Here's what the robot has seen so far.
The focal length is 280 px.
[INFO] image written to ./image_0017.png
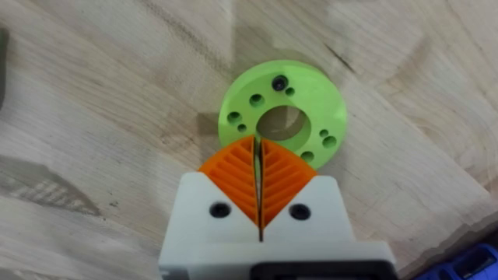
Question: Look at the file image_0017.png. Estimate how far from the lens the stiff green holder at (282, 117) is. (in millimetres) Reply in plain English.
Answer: Estimated at 212 mm.

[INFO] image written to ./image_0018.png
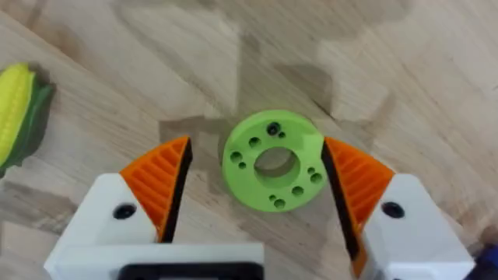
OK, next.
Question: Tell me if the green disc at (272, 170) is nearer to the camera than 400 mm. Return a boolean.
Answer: True

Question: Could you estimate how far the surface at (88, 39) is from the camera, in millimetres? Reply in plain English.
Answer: 209 mm from the camera.

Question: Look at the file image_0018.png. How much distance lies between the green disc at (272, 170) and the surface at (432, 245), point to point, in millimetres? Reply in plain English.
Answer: It comes to 156 mm.

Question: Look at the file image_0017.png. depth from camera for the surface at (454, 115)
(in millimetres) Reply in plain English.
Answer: 215 mm, roughly.

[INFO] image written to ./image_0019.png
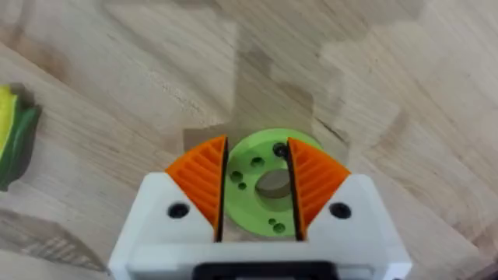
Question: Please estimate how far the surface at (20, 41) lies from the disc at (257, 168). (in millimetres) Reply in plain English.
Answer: Approximately 180 mm.

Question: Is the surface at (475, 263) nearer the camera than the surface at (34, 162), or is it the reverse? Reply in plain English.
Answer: The nearer one is the surface at (34, 162).

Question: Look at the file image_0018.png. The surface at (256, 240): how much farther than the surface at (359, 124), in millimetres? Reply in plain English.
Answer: 41 mm.

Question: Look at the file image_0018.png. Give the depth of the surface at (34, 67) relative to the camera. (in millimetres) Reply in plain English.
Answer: Around 214 mm.

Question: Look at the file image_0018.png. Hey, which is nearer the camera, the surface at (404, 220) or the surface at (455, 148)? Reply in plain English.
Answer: The nearer one is the surface at (404, 220).

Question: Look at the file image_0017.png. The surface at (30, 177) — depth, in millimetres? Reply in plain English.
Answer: 230 mm, roughly.

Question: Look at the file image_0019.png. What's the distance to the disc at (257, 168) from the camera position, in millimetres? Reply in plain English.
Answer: About 208 mm from the camera.

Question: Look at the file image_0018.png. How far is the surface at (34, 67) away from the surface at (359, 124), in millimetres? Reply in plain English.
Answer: Somewhere around 260 mm.

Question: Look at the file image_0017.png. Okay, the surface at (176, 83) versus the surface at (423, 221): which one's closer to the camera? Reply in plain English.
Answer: That's the surface at (176, 83).

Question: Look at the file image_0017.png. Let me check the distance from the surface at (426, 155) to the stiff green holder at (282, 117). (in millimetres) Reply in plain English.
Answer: The distance is about 126 mm.

